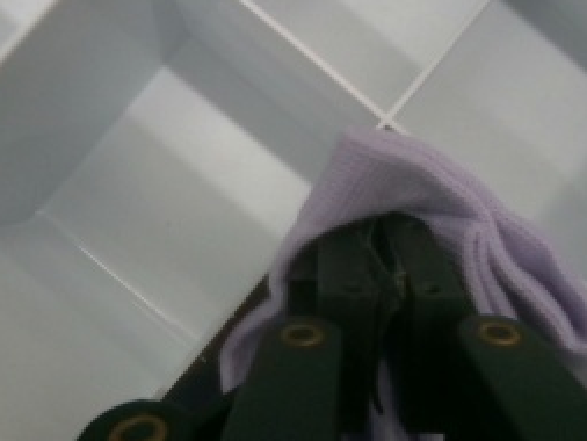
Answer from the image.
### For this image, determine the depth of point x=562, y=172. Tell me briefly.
About 146 mm.

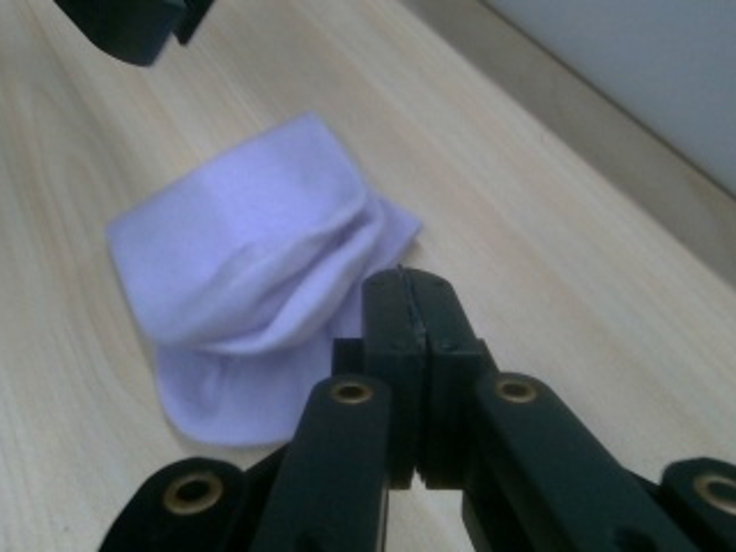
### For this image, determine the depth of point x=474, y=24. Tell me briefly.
About 232 mm.

